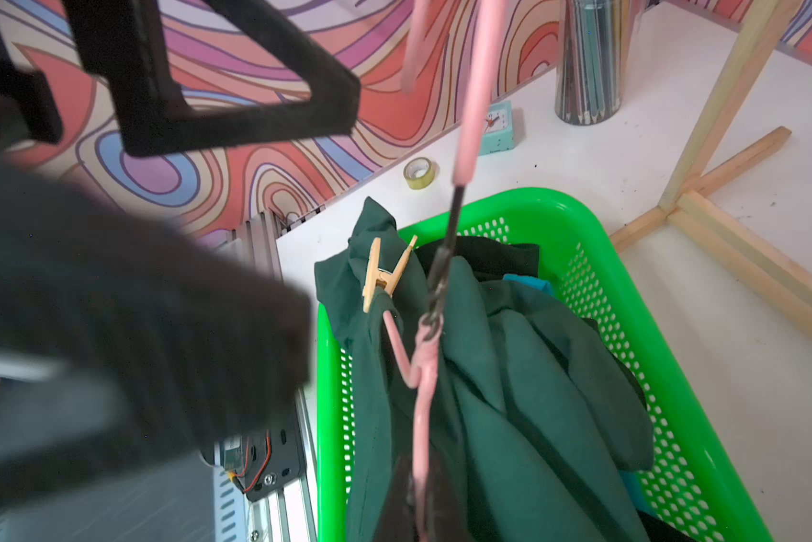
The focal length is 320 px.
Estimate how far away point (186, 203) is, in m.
0.498
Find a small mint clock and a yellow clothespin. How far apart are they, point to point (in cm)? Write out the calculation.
Small mint clock: pixel (499, 121), depth ≈ 45.4 cm
Yellow clothespin: pixel (377, 276), depth ≈ 21.6 cm
Difference across the image ≈ 25.3 cm
Depth difference = 45.4 - 21.6 = 23.8 cm
Straight-line distance = √(difference across the image² + depth difference²) = √(25.3² + 23.8²) = 34.7 cm
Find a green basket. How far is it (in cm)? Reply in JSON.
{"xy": [696, 496], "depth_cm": 19.2}
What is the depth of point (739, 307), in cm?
29.7
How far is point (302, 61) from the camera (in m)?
0.101
